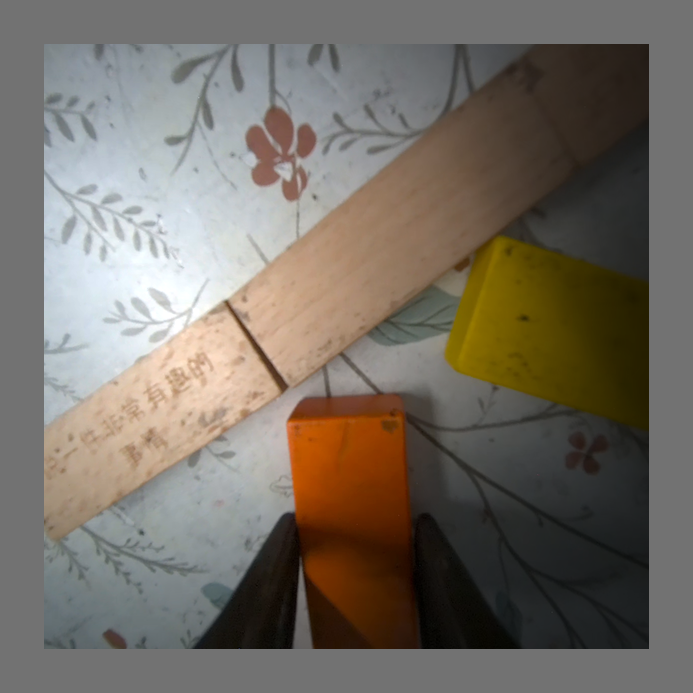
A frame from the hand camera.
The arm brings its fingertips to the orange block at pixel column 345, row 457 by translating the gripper 0.4 cm left, 2.8 cm up and 0.1 cm back.
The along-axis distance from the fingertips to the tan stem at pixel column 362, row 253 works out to 1.2 cm.
